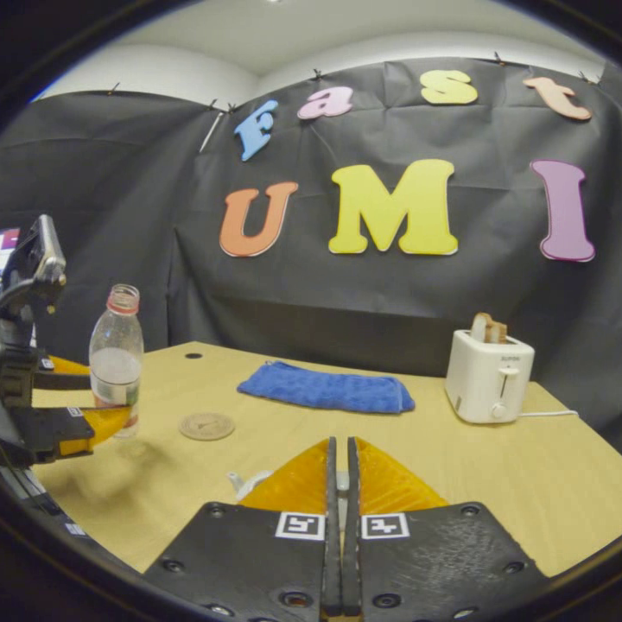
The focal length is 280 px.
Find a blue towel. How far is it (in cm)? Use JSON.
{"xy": [321, 389], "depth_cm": 57.7}
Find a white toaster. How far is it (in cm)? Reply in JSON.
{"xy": [485, 376], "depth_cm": 44.4}
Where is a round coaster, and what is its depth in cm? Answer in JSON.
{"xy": [206, 425], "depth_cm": 40.5}
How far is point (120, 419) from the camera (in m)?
0.20
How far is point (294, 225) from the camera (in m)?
0.89
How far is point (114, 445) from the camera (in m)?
0.29
